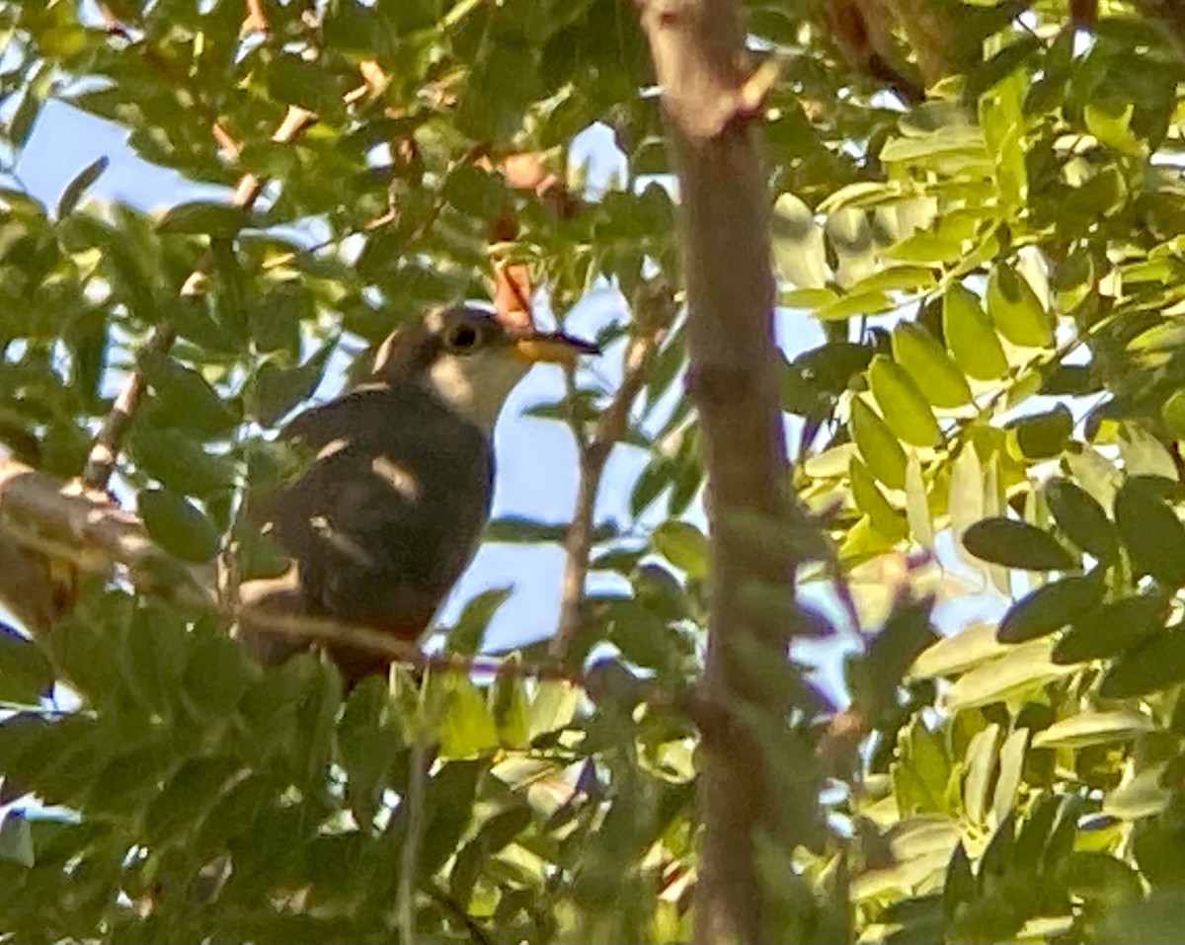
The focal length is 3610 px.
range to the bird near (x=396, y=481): 102 centimetres
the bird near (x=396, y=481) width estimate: 6 centimetres
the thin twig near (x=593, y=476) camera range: 80 centimetres
